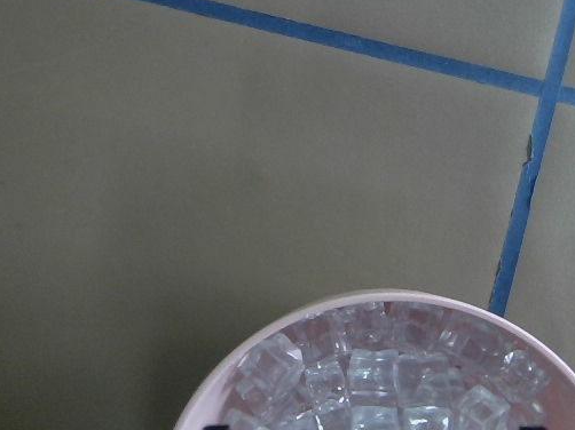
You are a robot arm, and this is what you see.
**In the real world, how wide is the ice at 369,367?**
2.2 cm

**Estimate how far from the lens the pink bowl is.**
23.6 cm

